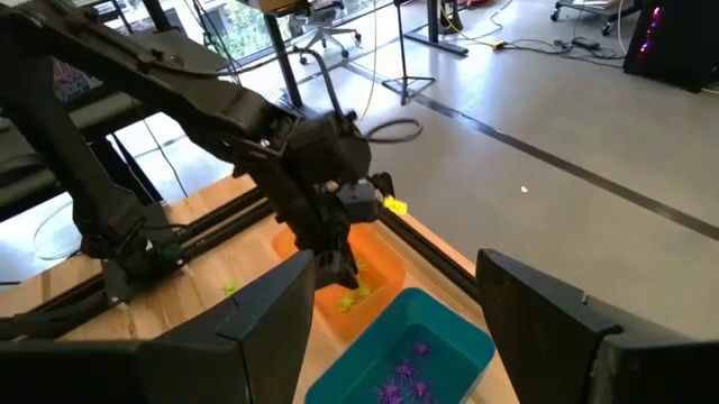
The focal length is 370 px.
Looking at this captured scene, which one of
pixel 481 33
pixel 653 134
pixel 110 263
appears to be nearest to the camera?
pixel 110 263

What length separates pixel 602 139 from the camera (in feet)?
6.555

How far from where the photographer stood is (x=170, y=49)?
41.38 inches

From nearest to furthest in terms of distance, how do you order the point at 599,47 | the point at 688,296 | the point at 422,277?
the point at 422,277, the point at 688,296, the point at 599,47

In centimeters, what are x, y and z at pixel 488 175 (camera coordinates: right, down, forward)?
(64.6, -13.9, 193.4)

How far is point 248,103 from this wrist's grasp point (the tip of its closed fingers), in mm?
313

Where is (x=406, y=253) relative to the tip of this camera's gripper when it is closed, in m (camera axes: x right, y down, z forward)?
(0.051, 0.061, 0.458)

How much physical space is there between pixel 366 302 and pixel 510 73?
8.729ft

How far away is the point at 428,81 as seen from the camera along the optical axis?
281.7cm

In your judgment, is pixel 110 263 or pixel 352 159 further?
pixel 110 263

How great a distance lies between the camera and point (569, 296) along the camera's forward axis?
7.4 cm

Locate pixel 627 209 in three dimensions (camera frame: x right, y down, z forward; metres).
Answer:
(1.176, 0.034, 1.628)

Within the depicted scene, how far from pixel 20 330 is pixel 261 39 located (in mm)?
3393

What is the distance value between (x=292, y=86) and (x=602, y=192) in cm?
212.7

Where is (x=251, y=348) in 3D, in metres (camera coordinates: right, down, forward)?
(-0.019, 0.024, 0.060)

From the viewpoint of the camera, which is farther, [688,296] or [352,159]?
[688,296]

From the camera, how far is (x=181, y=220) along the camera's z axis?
714 millimetres

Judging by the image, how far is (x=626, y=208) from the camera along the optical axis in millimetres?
1629

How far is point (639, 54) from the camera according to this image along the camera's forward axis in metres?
2.341

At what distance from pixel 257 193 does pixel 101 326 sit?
1.080ft

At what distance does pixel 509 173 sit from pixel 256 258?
162.1 centimetres

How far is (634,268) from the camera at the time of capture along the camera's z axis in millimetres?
1411

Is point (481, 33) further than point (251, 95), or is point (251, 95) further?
point (481, 33)

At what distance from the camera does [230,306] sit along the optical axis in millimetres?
69

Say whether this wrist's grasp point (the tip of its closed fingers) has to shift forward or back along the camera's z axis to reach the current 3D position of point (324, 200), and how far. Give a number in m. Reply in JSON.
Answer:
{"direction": "forward", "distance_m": 0.304}

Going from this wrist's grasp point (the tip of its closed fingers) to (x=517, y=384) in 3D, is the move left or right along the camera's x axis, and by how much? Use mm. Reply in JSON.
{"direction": "right", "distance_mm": 24}

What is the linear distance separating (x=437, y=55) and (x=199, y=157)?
6.894 feet
